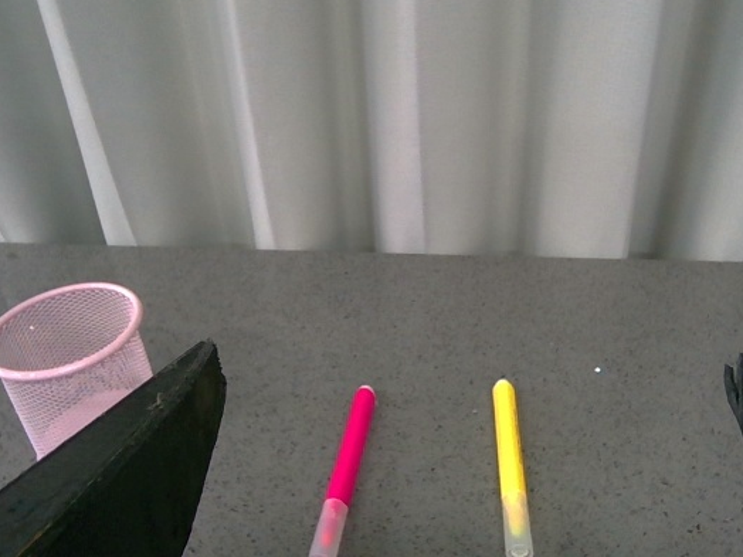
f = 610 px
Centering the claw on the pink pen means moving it 6.0 cm to the left and 26.2 cm down.
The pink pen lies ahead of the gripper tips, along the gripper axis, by 15.2 cm.
